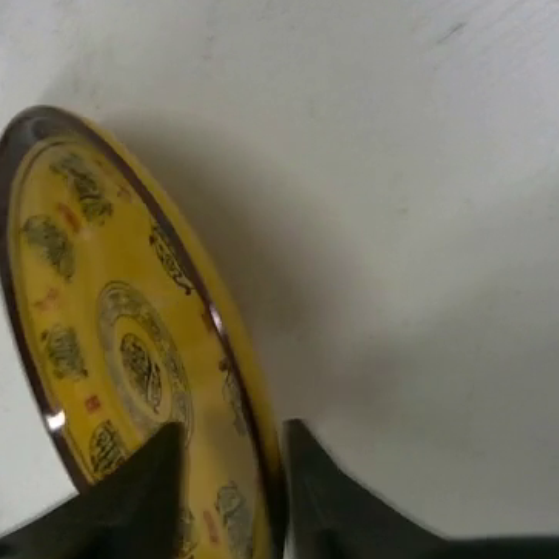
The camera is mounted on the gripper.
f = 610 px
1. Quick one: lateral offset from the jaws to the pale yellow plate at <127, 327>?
3.2 cm to the left
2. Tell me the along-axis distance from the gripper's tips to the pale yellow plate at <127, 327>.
roughly 3.9 cm
